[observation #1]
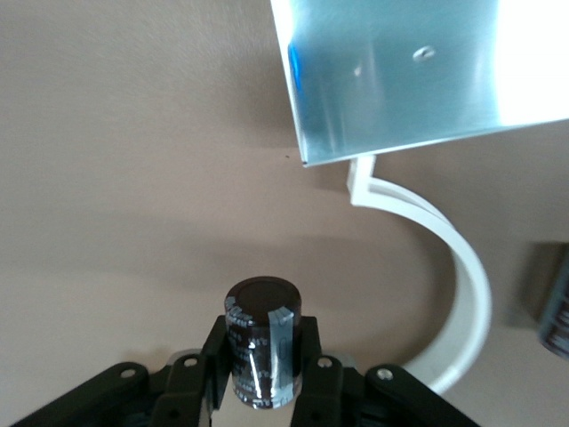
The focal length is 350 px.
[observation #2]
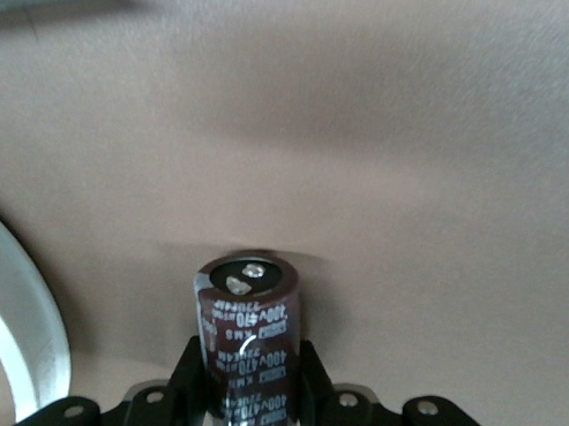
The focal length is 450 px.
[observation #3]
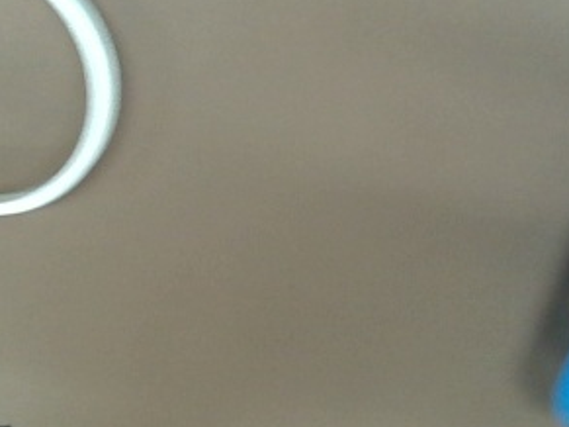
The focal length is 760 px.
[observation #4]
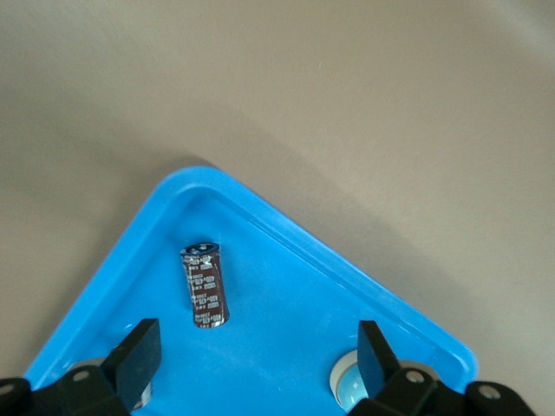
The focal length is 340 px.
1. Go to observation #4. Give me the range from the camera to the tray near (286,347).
30.2 centimeters
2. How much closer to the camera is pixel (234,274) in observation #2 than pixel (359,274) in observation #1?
7.8 centimeters
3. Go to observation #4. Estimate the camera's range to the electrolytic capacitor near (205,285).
25.5 centimeters
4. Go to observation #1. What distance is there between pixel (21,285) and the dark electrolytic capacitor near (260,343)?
19.5 centimeters
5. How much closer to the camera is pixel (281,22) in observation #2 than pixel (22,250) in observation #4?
13.2 centimeters
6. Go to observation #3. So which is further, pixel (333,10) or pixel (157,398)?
pixel (157,398)
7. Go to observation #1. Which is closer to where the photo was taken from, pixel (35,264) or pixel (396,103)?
pixel (396,103)
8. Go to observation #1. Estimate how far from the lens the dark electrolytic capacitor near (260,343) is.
12.3 centimeters
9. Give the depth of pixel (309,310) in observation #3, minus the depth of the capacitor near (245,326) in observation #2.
39.2 centimeters
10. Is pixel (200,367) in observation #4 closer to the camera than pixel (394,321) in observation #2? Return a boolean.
false
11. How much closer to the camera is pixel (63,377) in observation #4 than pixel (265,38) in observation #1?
5.6 centimeters
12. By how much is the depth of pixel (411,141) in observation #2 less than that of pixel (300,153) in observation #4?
13.6 centimeters
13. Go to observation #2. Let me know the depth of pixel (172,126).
13.1 centimeters
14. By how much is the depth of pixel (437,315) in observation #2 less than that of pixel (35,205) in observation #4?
9.5 centimeters
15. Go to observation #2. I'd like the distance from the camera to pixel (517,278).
14.4 centimeters
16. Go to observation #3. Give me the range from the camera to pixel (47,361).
52.8 centimeters
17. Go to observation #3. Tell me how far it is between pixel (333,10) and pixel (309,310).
19.6 centimeters
